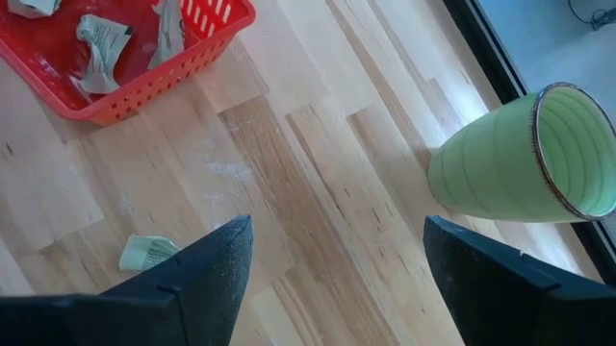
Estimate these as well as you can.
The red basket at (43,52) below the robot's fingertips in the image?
no
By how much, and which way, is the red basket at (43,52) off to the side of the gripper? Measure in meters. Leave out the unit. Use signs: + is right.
-0.169
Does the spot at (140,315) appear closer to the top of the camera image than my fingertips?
no
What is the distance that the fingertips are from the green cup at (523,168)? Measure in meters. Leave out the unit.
0.136
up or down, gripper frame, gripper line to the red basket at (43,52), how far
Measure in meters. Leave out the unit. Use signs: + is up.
+0.059
